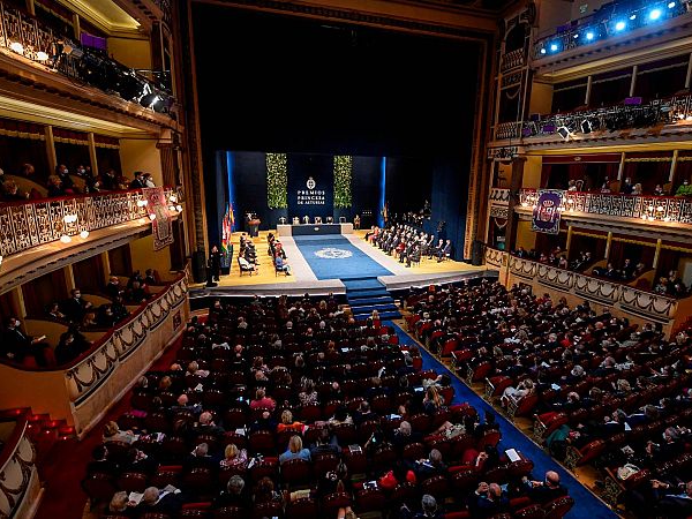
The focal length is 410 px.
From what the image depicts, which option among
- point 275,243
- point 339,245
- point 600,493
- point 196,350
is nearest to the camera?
point 600,493

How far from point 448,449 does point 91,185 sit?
1096 cm

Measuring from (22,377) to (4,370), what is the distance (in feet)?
1.08

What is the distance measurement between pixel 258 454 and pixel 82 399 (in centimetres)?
405

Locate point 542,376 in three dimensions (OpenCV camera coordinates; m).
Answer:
(4.81, 2.86, 9.82)

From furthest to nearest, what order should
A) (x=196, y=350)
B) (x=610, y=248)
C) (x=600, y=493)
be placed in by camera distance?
(x=610, y=248), (x=196, y=350), (x=600, y=493)

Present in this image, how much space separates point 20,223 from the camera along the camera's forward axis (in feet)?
24.9

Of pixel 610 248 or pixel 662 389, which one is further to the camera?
pixel 610 248

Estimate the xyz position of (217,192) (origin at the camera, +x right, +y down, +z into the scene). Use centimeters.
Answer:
(-623, -329, 2051)

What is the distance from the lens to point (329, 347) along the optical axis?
36.5 ft

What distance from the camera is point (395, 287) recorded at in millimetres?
18424

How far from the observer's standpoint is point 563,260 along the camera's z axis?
58.9 feet

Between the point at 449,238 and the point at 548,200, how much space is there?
23.6 feet

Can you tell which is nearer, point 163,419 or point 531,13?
point 163,419

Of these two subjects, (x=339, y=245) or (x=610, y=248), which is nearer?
(x=610, y=248)

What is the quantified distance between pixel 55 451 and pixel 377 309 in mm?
11601

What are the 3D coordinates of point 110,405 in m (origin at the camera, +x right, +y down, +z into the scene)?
(-5.39, 3.36, 9.78)

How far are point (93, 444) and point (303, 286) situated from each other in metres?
10.2

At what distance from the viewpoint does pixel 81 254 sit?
9677mm

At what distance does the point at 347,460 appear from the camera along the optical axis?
6909 millimetres

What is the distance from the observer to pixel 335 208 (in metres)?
32.0

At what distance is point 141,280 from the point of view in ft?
44.7

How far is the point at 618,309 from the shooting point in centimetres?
1523
